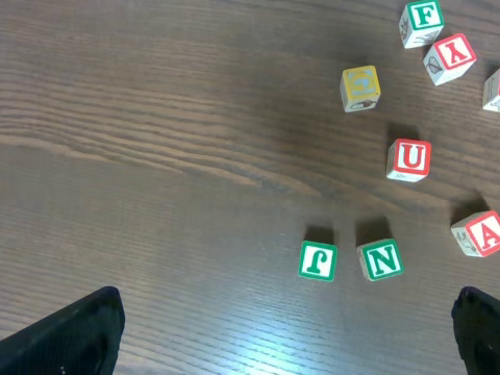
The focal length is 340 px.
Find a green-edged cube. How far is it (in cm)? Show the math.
Pixel: (318, 253)
Opposite edges: (300, 258), (336, 264)
Apparent span = sqrt((336 - 300)^2 + (264 - 258)^2) = 36 px
Physical span: about 3.1 cm
Depth = focal length * physical span / apparent span = 340 * 3.1 / 36 = 29.3 cm
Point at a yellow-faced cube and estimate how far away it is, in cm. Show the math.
Pixel: (359, 82)
Opposite edges: (356, 67), (363, 108)
Apparent span = sqrt((363 - 356)^2 + (108 - 67)^2) = 42 px
Physical span: about 3.8 cm
Depth = focal length * physical span / apparent span = 340 * 3.8 / 42 = 30.8 cm
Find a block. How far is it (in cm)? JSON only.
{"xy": [422, 20], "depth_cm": 31.8}
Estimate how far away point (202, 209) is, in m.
0.332
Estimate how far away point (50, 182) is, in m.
0.347
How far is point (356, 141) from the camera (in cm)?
33.3
